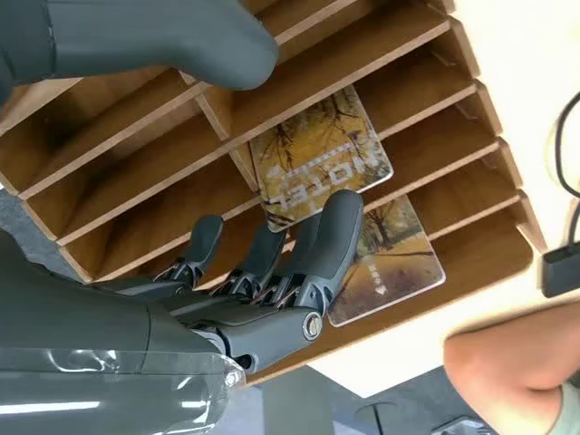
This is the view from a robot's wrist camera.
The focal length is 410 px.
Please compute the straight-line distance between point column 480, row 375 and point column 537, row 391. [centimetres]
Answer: Roughly 5.3 cm
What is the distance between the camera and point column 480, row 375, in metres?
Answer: Roughly 0.368 m
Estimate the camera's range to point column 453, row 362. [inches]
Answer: Roughly 15.2 in
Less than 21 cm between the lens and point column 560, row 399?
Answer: No
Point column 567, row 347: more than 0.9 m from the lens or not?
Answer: No
